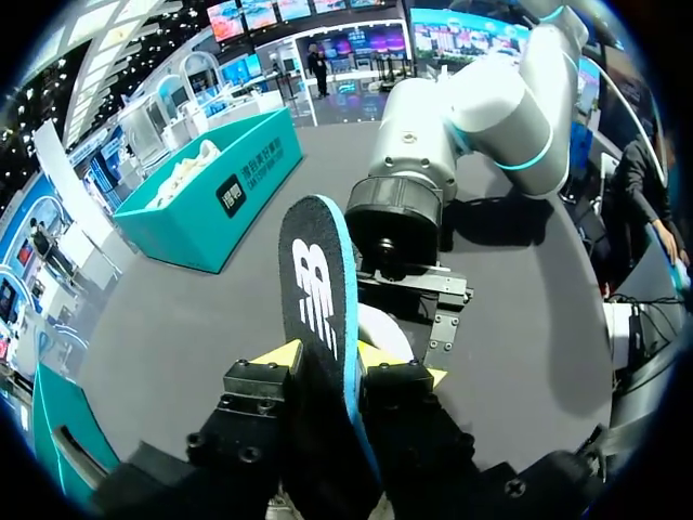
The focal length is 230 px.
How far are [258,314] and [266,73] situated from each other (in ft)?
20.492

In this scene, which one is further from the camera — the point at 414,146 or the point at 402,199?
the point at 414,146

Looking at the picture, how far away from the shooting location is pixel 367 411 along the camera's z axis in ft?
0.224

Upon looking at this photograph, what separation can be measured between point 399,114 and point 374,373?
24.7 cm

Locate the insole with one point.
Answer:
(313, 282)

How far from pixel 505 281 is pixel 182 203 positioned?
425 mm

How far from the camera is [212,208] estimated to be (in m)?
0.298

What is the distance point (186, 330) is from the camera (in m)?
0.268

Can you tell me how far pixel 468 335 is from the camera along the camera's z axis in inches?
8.05

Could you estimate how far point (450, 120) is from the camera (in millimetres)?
187

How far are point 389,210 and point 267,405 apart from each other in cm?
11.4

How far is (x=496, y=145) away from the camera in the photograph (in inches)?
6.57

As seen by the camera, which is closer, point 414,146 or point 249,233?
point 414,146

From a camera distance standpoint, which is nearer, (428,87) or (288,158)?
(428,87)

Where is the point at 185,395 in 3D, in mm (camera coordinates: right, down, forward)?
(-195, 174, 204)

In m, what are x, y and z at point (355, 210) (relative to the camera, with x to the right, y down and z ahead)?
(0.010, -0.030, 0.139)

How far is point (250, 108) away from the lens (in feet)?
12.431

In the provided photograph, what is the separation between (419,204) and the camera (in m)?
0.129
